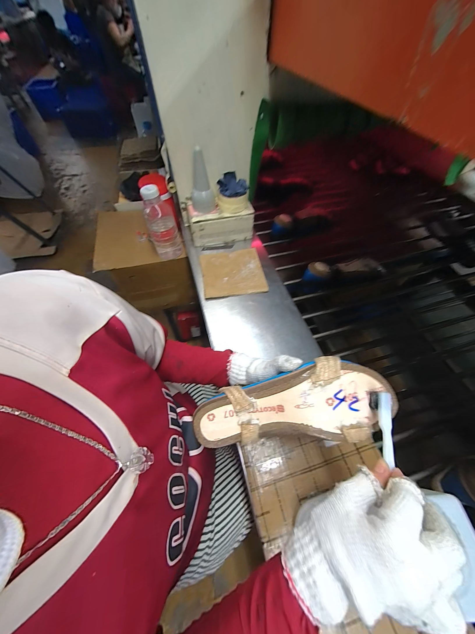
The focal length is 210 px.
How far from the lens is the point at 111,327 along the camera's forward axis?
0.730ft

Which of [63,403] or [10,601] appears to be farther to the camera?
[63,403]

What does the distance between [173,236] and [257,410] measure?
65.9 cm

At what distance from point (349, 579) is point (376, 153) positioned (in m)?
1.43

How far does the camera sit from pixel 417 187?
3.198 feet

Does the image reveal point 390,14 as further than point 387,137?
No

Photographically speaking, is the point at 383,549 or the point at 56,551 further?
the point at 383,549

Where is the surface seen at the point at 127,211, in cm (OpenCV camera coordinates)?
(-47.6, -45.7, 91.4)

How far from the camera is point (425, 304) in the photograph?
2.902ft

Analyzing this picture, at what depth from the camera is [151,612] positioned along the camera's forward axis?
0.543 ft

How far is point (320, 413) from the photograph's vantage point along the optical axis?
253 mm

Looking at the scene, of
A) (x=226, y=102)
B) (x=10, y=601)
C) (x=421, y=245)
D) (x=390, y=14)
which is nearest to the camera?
(x=10, y=601)

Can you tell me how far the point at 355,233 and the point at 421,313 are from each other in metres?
0.48

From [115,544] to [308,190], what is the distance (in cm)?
111.2

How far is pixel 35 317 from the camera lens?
0.558ft

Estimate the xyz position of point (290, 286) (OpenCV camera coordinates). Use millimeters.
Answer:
(166, -94, 658)

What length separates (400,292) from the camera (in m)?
0.91

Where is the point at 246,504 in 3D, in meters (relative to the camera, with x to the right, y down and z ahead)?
(0.019, 0.372, 0.417)

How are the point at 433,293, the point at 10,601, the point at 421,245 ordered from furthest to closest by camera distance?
the point at 433,293
the point at 421,245
the point at 10,601

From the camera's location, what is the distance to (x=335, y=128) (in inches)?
23.58

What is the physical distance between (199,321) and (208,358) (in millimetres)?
786

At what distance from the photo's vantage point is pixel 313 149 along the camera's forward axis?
1.08 meters

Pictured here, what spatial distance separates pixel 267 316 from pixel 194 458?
0.33 m
